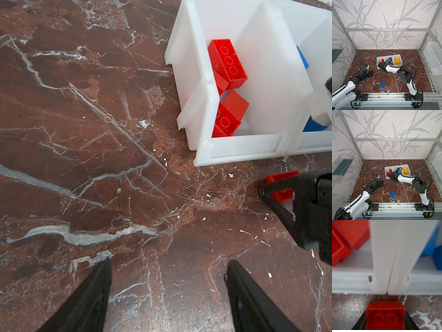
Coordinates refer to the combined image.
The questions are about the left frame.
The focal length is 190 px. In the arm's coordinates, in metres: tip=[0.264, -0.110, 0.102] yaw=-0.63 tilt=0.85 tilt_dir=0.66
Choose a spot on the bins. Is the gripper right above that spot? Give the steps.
Bins: pixel (243, 143)
Going straight down, the gripper lands at: (137, 255)
Gap right in the picture ≈ 0.101 m
Gap up in the picture ≈ 0.103 m
Picture right, in the arm's axes = (cos(yaw), sin(yaw)) = (cos(-0.63), sin(-0.63)) = (0.808, -0.589)
Picture up, in the arm's axes = (-sin(yaw), cos(yaw)) = (0.589, 0.808)
Move = gap right × picture right + gap up × picture up = 0.101 × (0.808, -0.589) + 0.103 × (0.589, 0.808) = (0.142, 0.024) m
Goal = tip + move = (0.264, -0.110) + (0.142, 0.024) = (0.406, -0.086) m
Distance to move = √(0.142² + 0.024²) = 0.144 m
Lined up (within 0.02 m)? 0.144 ≥ 0.02, so no
